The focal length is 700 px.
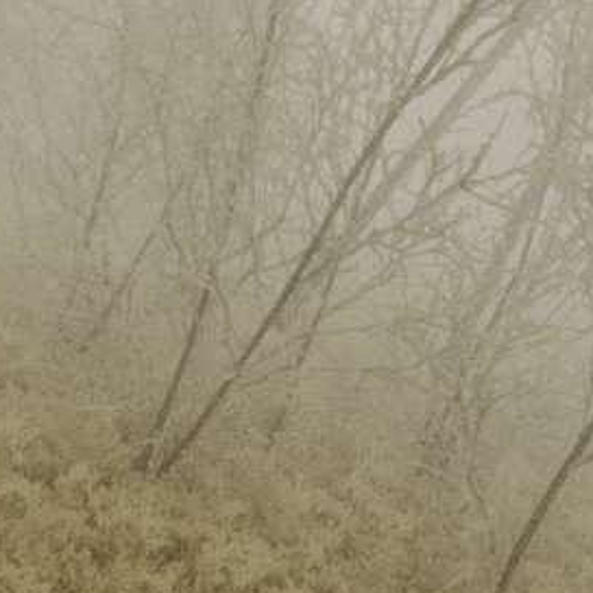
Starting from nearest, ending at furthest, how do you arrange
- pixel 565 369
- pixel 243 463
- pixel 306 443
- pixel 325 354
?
pixel 243 463 < pixel 306 443 < pixel 325 354 < pixel 565 369

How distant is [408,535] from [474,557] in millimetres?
1057

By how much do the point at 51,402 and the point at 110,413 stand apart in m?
0.72

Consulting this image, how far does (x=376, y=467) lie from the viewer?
7563 mm

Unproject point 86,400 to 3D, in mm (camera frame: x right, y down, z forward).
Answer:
(-2557, 1248, 8205)

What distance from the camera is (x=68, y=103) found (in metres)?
18.8

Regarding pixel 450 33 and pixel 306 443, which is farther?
pixel 306 443

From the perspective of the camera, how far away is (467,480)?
6598 mm

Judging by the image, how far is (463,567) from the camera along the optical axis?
7.79m

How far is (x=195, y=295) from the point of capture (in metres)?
6.86

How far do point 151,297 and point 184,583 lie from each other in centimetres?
710

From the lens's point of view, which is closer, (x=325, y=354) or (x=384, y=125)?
(x=384, y=125)

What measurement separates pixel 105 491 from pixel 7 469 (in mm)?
963

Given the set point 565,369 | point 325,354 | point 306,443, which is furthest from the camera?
point 565,369

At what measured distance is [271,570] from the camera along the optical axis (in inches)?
270

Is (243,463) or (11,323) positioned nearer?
(243,463)

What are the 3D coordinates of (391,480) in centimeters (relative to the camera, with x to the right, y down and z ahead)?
(122, 245, 932)

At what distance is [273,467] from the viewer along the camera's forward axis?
8342 millimetres

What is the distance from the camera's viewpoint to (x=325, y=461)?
8.46 m

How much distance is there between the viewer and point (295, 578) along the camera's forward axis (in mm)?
6864

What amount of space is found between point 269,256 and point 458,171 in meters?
10.4

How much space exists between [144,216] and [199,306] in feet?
32.5

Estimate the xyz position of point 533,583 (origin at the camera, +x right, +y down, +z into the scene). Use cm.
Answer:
(280, 345, 854)
